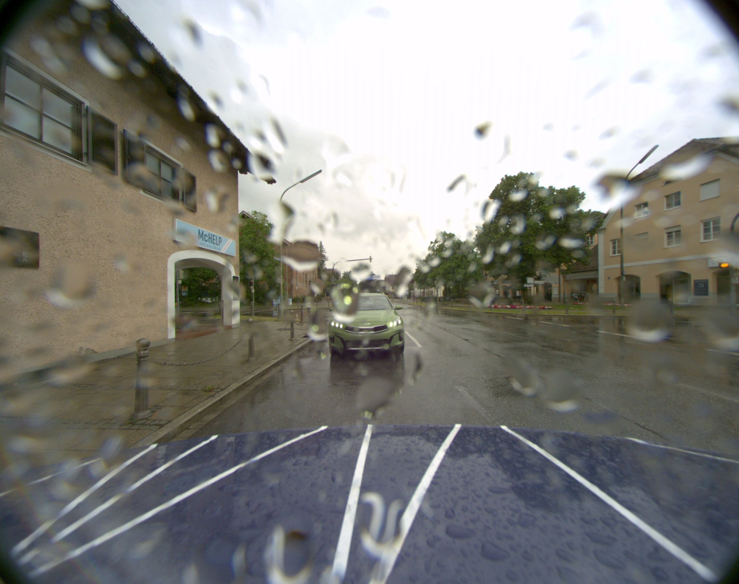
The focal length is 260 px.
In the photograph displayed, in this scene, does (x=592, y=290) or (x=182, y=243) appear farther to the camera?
(x=592, y=290)

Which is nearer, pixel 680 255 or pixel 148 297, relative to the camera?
pixel 148 297

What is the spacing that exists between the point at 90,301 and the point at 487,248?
2900 cm

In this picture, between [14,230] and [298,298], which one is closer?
[14,230]

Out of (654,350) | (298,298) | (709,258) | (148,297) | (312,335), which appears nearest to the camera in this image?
(148,297)

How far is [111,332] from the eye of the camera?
5.63 m

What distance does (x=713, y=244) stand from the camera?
742 inches

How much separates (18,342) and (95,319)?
1156mm

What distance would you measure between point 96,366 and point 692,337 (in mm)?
33867

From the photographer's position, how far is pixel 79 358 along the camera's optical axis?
5.01 metres

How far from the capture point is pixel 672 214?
69.8 ft

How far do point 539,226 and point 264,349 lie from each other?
24810 mm

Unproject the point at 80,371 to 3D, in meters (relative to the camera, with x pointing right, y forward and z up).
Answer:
(-5.62, 5.02, -1.47)

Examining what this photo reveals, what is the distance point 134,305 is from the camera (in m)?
6.16

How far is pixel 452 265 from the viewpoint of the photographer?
1631 inches

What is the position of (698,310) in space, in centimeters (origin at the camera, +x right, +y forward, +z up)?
(2231, 1765, -107)

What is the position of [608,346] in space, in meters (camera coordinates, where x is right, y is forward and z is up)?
(24.52, 26.78, -5.36)

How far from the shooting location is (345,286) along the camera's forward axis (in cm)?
5468

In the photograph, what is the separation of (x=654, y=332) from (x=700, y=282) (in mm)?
5256

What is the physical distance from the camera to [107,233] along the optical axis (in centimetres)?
553

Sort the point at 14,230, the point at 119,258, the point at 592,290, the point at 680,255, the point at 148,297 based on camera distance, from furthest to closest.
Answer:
the point at 592,290, the point at 680,255, the point at 148,297, the point at 119,258, the point at 14,230

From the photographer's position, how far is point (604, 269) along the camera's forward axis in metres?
27.1

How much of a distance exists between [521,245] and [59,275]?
28.4 metres
